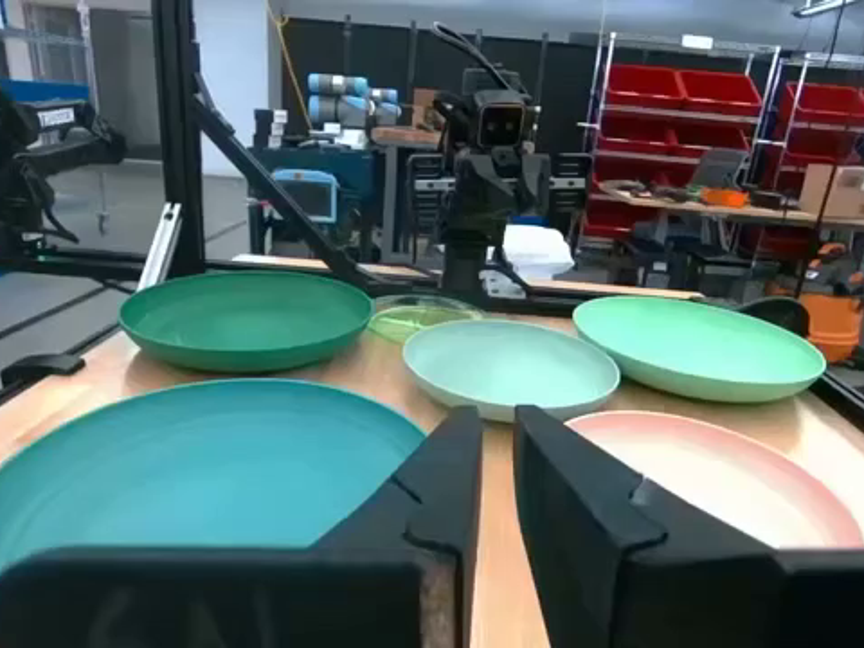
**How far the fingers are from the pink plate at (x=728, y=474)?**
Estimated at 385 mm.

